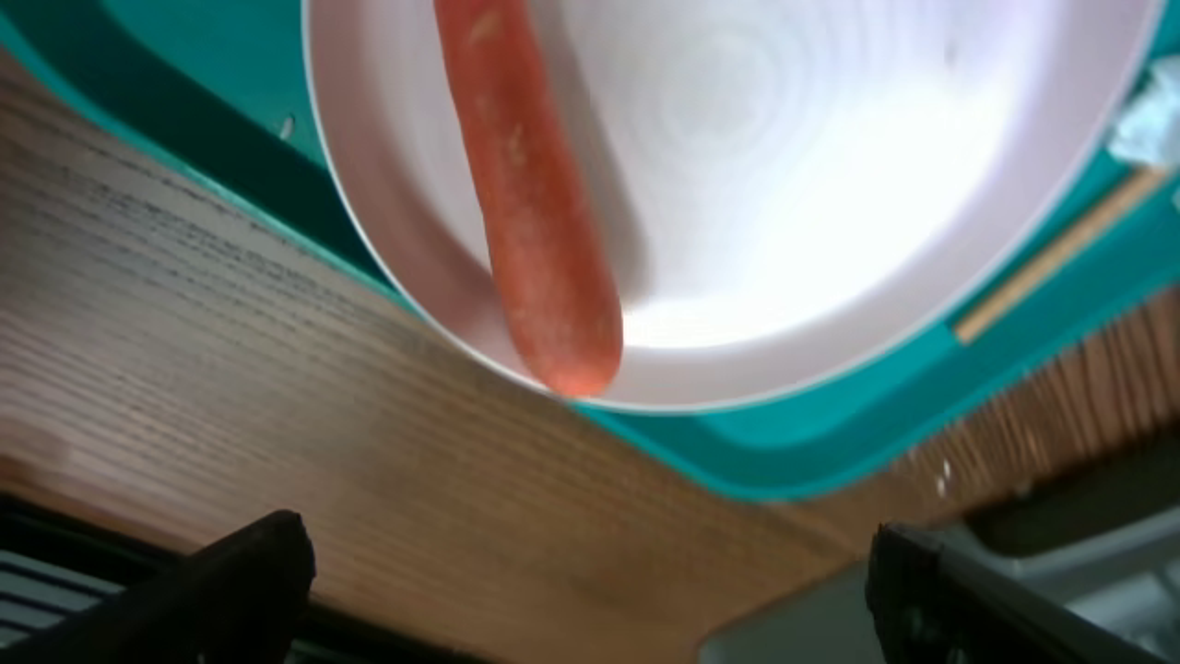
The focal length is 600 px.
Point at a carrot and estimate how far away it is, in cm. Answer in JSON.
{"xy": [550, 273], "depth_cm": 14.5}
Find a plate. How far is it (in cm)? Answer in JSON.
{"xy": [834, 146], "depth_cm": 16.2}
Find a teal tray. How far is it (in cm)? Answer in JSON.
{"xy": [177, 71], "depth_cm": 13.6}
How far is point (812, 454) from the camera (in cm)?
23.9
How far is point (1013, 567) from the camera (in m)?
0.272
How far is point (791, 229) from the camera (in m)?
0.176
